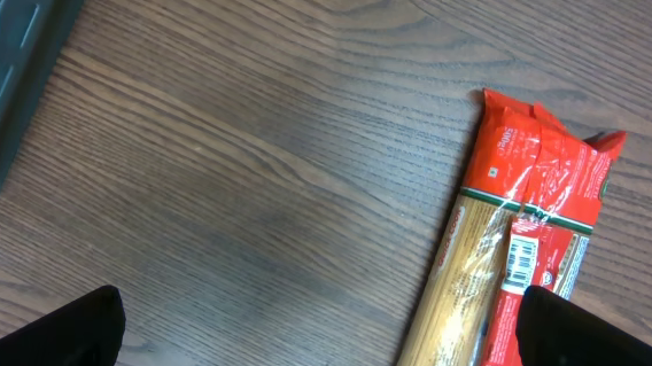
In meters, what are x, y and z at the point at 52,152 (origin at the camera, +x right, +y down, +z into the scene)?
(-0.188, -0.021, 0.247)

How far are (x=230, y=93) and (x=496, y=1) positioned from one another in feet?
0.617

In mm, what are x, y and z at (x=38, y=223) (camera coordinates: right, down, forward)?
(-199, 28, 251)

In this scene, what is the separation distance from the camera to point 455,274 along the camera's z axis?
0.230 meters

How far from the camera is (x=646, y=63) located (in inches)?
9.92

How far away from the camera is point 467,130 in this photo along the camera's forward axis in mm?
252

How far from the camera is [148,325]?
257 millimetres

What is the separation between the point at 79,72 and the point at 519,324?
0.284 meters

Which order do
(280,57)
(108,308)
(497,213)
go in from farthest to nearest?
(280,57)
(497,213)
(108,308)

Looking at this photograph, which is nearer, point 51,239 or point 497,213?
point 497,213

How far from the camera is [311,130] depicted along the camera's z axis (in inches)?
9.84

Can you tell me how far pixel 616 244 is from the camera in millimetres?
260

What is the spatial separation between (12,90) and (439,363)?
0.299 metres

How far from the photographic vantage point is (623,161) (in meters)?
0.256

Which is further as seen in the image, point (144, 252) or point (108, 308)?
point (144, 252)

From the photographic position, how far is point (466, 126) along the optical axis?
0.252 meters

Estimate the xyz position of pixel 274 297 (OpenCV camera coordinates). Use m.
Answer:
(-0.035, 0.079, 0.257)

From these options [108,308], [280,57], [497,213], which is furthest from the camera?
[280,57]

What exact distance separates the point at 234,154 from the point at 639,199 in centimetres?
27.8

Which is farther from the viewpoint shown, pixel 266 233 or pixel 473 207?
pixel 266 233

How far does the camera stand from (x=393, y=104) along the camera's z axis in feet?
0.820

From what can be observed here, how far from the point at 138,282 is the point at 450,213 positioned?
0.220 m

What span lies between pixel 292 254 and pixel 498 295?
13.0cm
